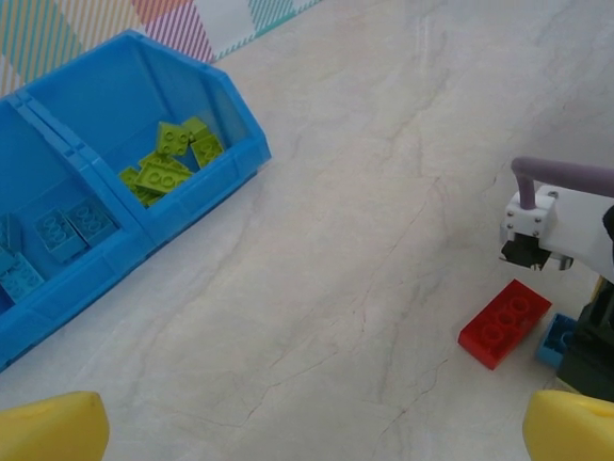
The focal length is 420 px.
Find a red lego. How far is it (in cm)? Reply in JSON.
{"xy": [504, 323], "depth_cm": 30.8}
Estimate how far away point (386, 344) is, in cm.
32.9
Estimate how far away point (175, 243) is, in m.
0.432
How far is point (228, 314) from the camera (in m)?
0.371
